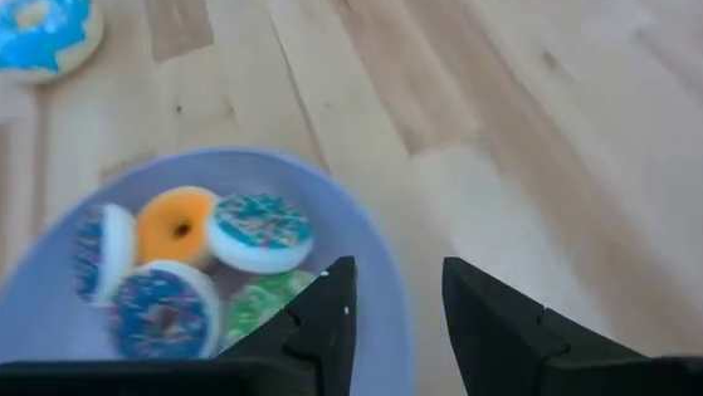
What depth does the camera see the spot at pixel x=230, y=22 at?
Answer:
Looks like 300 millimetres.
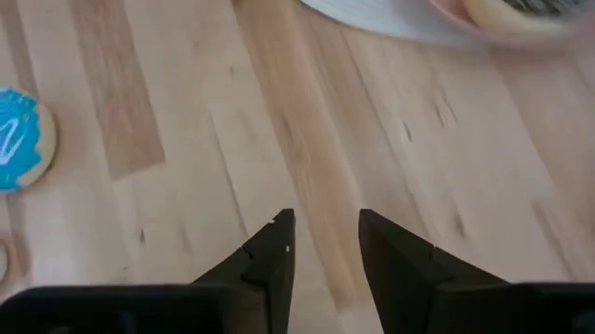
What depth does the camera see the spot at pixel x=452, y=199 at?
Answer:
Looks like 216 millimetres.
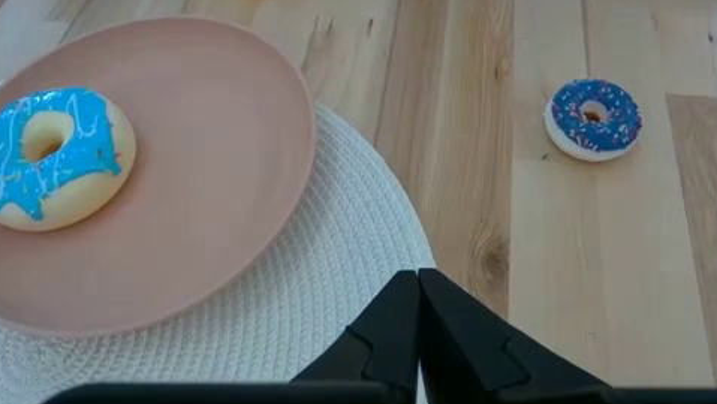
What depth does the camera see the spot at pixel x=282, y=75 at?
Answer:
Looks like 277 millimetres.
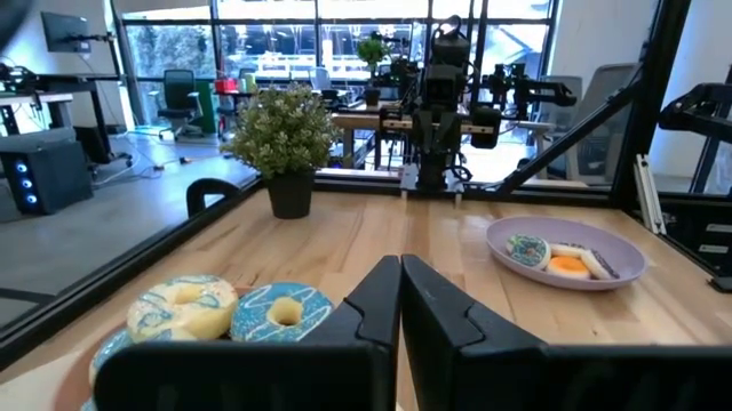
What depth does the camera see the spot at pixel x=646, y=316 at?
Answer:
Looks like 390 millimetres.
